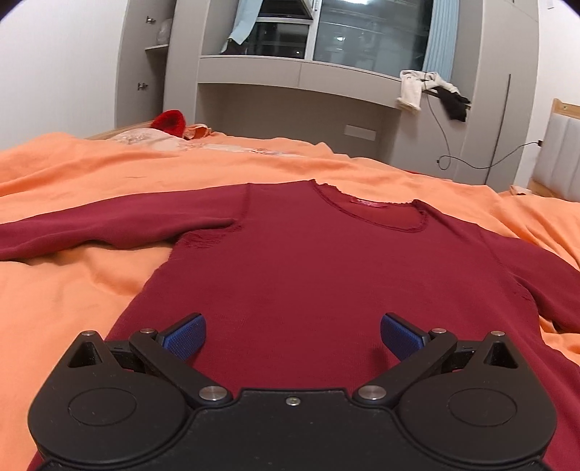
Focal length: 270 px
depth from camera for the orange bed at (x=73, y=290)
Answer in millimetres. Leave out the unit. 156
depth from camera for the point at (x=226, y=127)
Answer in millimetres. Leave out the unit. 2140
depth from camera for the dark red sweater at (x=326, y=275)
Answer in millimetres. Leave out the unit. 239
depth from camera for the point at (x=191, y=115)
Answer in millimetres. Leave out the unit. 1633
